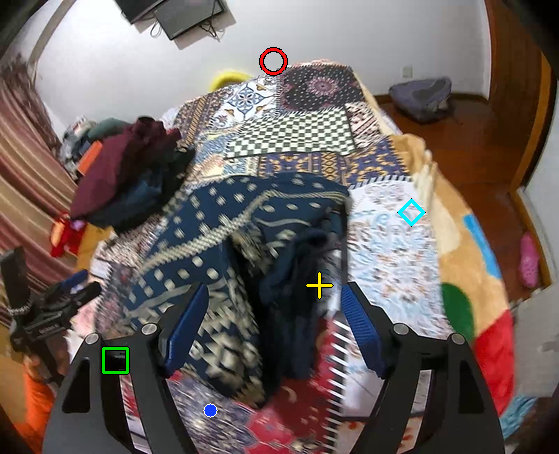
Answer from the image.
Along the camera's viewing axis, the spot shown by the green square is 5.3 centimeters out.
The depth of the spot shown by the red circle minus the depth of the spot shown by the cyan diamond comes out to 87.4 centimeters.
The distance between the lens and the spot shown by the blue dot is 13.7 centimeters.
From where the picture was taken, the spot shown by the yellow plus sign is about 18.5 centimeters away.
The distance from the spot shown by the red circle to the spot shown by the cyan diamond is 140.6 centimeters.
